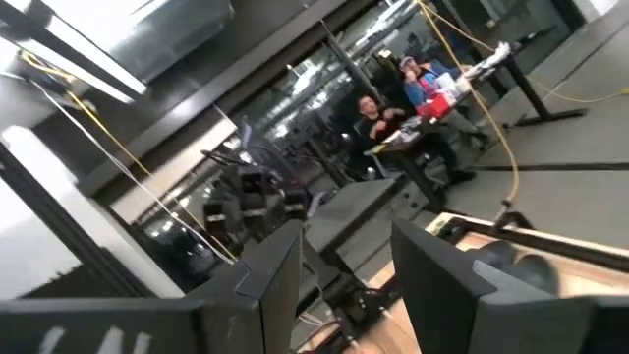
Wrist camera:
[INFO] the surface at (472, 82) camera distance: 2.74 m
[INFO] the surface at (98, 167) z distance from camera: 3.33 m
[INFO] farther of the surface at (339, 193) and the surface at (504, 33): the surface at (504, 33)
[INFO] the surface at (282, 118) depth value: 4.05 m
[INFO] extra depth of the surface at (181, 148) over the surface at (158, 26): 0.84 m
